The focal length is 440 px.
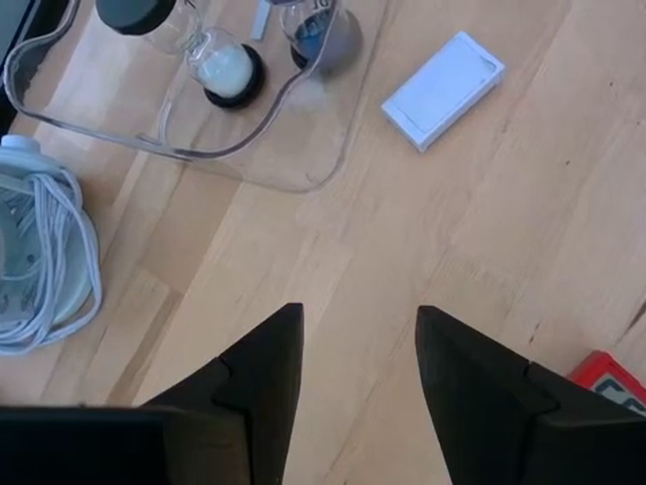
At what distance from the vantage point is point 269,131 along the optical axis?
0.970ft

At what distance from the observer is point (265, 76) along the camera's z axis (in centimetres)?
30.3

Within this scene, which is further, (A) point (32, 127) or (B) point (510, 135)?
(A) point (32, 127)

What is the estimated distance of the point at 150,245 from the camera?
314 millimetres

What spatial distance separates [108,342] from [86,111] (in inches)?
7.41

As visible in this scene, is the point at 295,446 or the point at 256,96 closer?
the point at 295,446

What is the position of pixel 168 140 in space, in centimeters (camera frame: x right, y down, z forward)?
(-11.5, -7.5, 32.2)

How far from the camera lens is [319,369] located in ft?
0.86

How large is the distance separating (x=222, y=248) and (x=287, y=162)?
72 millimetres

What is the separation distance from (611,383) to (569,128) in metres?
0.13

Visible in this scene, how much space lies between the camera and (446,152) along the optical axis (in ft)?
0.84

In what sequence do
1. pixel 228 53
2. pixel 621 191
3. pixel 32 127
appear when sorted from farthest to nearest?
pixel 32 127 > pixel 228 53 > pixel 621 191

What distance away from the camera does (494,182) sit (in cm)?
24.5

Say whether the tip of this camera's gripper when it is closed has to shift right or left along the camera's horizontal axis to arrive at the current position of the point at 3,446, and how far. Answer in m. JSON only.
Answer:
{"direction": "left", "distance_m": 0.035}

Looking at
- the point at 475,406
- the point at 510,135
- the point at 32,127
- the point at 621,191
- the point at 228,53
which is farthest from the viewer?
the point at 32,127

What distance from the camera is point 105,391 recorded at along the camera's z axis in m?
0.31

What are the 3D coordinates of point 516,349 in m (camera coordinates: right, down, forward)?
(0.102, 0.057, 0.230)

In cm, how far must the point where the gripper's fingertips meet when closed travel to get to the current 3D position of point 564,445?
6.2

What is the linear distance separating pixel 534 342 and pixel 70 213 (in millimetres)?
310

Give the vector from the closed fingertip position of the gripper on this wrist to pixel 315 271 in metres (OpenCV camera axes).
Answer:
(-0.013, -0.002, 0.162)

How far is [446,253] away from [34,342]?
11.96 inches

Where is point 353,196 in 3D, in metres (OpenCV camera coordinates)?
(0.019, -0.029, 0.271)

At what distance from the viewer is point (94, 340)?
1.044ft

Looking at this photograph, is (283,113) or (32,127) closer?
(283,113)

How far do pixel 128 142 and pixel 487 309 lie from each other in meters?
0.28

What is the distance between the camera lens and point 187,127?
1.044 ft

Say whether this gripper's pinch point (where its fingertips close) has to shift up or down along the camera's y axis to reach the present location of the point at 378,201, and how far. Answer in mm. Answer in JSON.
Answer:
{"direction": "up", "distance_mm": 45}
